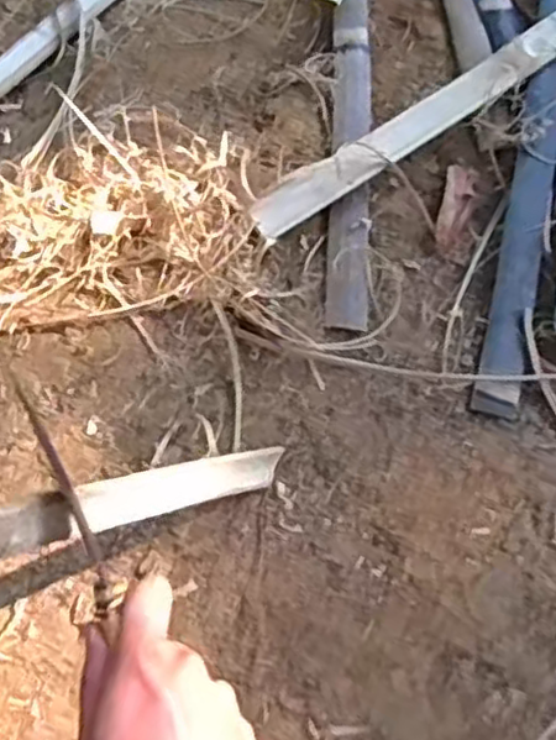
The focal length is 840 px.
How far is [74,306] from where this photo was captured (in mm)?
655

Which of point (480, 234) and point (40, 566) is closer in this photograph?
point (40, 566)

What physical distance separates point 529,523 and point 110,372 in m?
0.324

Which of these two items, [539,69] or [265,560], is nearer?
[265,560]

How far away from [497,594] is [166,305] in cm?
30.9

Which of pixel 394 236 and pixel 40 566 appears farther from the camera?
pixel 394 236

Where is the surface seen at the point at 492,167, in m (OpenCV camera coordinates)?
(0.184, -0.180, 0.740)

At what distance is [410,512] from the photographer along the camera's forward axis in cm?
65.7

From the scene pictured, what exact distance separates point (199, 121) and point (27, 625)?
42.3cm

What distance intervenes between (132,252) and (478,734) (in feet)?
1.328

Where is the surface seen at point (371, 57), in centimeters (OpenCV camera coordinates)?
(8.7, -29.1, 75.4)

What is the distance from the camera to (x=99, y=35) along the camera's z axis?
0.723 metres

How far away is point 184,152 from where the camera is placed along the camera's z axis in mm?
685

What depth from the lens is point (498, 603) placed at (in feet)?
2.141

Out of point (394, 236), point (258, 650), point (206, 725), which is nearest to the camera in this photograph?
point (206, 725)

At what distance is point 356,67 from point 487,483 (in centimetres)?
36.8

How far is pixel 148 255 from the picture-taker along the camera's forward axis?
0.657 metres

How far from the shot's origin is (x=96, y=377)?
0.651 metres

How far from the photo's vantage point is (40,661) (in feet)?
1.988

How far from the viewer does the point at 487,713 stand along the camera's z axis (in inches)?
25.15

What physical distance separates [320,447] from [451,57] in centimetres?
38.4

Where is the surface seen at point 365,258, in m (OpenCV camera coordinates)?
(0.069, -0.094, 0.691)

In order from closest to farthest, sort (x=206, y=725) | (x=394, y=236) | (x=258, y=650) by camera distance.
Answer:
(x=206, y=725)
(x=258, y=650)
(x=394, y=236)
